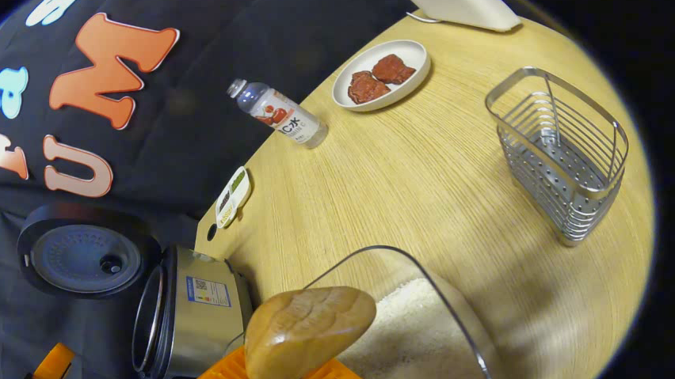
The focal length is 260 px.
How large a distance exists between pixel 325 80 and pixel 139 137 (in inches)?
21.67

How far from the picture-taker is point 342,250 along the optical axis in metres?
0.305

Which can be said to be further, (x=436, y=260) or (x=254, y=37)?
(x=254, y=37)

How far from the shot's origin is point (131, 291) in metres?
0.355

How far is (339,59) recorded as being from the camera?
23.59 inches

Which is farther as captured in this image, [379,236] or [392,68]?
[392,68]

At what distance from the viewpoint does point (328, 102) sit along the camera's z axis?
1.757 ft

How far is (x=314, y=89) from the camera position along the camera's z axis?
0.637 m

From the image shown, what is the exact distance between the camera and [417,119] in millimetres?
327

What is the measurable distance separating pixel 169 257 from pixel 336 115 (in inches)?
16.27

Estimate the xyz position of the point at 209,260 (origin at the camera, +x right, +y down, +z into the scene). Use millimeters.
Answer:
(-198, 125, 348)

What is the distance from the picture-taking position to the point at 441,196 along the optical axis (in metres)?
0.252

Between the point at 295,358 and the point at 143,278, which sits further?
the point at 143,278

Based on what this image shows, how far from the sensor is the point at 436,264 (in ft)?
0.712

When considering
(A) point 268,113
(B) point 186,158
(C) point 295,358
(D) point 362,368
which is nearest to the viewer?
(C) point 295,358

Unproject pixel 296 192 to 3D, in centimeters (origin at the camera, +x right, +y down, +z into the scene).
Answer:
(-7.1, 0.6, 44.7)

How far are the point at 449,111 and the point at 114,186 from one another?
0.956m

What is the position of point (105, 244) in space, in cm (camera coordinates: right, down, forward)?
(-35.4, 8.4, 26.5)

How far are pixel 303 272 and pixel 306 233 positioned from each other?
7.0 centimetres

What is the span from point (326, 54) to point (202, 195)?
64.9 centimetres

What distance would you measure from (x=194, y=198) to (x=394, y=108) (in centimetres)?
73.6

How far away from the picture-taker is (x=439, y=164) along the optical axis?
273 mm

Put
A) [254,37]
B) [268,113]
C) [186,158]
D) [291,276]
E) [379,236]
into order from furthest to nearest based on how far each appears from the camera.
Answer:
[186,158]
[254,37]
[268,113]
[291,276]
[379,236]
